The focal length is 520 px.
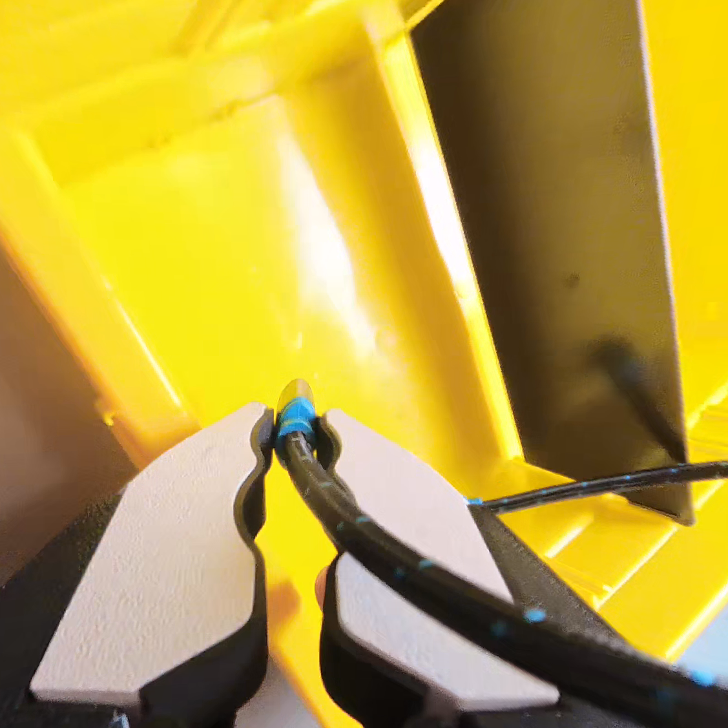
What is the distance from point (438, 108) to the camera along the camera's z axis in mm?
209

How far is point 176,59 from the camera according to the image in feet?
0.382

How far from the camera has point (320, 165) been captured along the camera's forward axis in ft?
0.639

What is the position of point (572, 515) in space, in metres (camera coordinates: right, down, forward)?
(0.084, 0.065, 0.219)

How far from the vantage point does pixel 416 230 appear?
0.720ft

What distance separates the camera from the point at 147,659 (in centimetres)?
5.8

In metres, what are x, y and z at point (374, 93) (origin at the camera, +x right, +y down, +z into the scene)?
(0.001, -0.092, 0.203)

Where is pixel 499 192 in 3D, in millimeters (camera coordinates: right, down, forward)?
(45, -57, 204)

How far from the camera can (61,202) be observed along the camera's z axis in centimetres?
10.6

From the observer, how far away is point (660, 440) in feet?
0.638

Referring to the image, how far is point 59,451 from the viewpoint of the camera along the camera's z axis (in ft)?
0.494

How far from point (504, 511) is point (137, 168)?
17.0 cm

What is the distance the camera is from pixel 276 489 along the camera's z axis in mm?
187
